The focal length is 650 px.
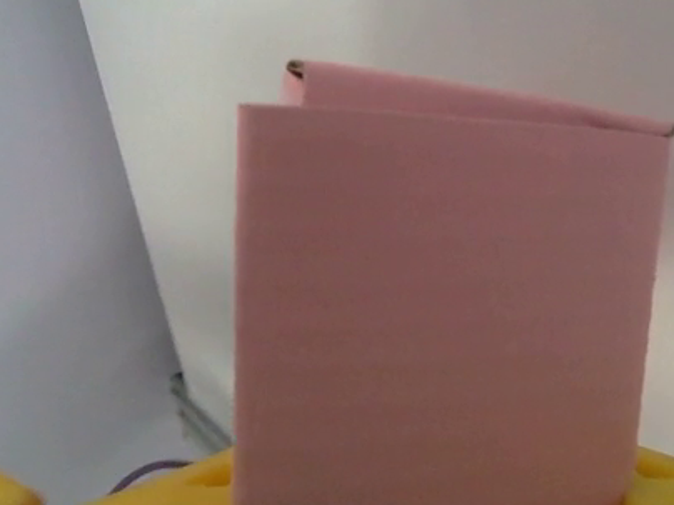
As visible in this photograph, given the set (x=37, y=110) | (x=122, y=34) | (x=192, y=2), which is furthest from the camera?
(x=37, y=110)

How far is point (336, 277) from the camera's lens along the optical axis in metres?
0.06

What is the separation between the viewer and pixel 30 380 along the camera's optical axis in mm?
716

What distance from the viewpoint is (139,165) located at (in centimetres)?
63.5

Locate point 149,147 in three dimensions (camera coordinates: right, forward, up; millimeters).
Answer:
(-160, 578, 91)

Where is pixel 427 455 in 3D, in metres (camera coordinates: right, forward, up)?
(0.009, 0.062, -0.019)

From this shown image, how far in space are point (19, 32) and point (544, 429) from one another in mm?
729

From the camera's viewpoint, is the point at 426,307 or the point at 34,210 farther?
the point at 34,210

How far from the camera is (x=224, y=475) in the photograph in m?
0.08

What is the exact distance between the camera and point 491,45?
0.639ft

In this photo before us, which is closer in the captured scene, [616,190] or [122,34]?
[616,190]

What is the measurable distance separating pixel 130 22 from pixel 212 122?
15.0 centimetres

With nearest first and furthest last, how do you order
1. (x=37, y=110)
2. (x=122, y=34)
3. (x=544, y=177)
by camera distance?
(x=544, y=177), (x=122, y=34), (x=37, y=110)

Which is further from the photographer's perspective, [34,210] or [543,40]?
[34,210]

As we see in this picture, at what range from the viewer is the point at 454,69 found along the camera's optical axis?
212 millimetres

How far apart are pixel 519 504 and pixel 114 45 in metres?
0.59

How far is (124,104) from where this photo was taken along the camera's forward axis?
0.61 metres

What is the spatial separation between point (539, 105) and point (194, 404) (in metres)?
0.73

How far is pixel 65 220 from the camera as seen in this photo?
71.1 centimetres

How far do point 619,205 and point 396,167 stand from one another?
0.02 meters

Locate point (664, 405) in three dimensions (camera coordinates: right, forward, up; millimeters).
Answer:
(95, 180, -45)

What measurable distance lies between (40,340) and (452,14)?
0.64m

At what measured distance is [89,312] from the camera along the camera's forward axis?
73.3 centimetres
